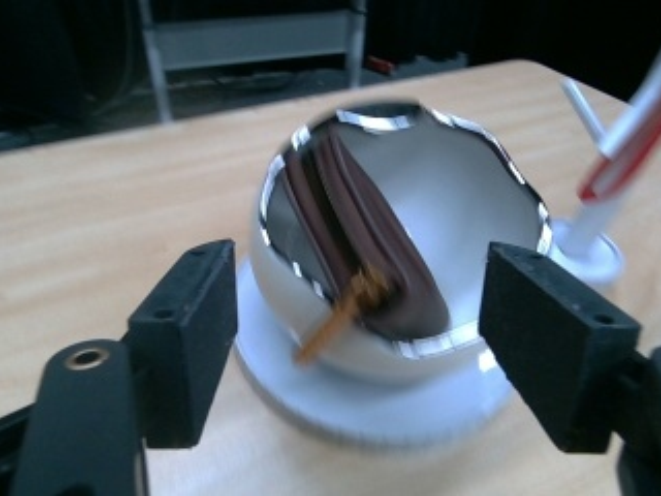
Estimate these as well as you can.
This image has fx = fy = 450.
depth reading for the point at (176, 244): 30.4 cm
measured distance the point at (290, 182) to the point at (325, 474): 13.0 cm
Euclidean the point at (519, 153)–the point at (360, 236): 31.5 cm
camera-nearest of the point at (350, 439) and the point at (360, 236): the point at (360, 236)
